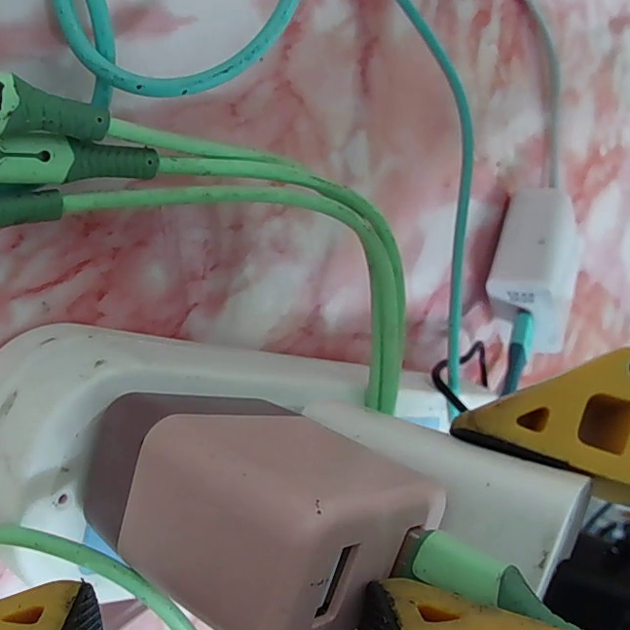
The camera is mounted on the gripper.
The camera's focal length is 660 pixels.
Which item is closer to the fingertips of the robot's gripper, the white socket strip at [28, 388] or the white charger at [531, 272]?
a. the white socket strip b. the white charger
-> a. the white socket strip
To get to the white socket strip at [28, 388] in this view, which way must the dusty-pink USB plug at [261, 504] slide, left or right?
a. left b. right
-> a. left
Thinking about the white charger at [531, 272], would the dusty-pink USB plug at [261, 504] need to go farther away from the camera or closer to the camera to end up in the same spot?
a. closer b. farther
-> b. farther
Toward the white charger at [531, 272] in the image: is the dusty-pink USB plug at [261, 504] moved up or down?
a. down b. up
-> b. up
